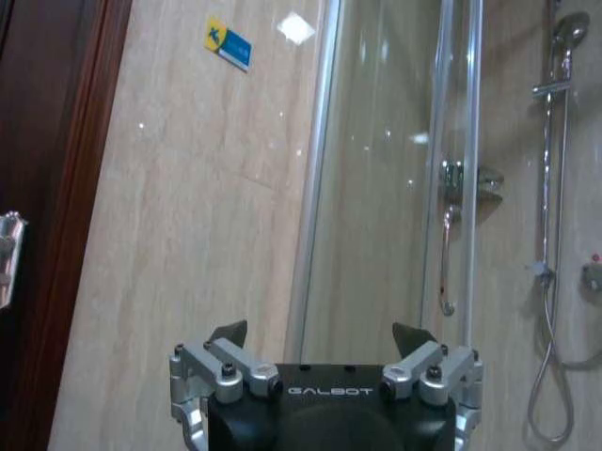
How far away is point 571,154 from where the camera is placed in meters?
1.070

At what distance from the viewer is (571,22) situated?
112.9 centimetres

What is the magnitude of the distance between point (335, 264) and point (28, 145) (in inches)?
27.78

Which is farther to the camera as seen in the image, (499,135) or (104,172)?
(499,135)

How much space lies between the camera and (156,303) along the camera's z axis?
2.154ft

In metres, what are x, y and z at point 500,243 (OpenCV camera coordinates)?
(0.759, 0.039, 1.189)

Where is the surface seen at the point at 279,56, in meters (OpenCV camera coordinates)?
(-0.069, -0.359, 0.848)

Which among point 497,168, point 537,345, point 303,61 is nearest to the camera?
point 303,61

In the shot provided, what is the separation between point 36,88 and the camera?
0.619 m

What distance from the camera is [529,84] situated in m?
1.210

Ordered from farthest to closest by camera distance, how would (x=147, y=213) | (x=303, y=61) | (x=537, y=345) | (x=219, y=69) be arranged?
1. (x=537, y=345)
2. (x=303, y=61)
3. (x=219, y=69)
4. (x=147, y=213)

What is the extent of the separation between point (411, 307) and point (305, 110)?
52.0 cm

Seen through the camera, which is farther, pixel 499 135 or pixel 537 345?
pixel 499 135

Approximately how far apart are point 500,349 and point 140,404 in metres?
1.173

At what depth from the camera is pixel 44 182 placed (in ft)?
2.006

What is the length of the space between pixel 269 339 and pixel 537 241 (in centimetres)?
99.0

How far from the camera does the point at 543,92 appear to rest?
1155 millimetres

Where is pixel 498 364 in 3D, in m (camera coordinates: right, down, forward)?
(0.711, 0.369, 1.129)

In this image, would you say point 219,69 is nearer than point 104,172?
No

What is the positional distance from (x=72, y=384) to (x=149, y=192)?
1.002 feet

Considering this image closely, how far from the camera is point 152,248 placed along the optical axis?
655 millimetres

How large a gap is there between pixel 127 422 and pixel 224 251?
1.070ft

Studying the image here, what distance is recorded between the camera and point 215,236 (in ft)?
2.409
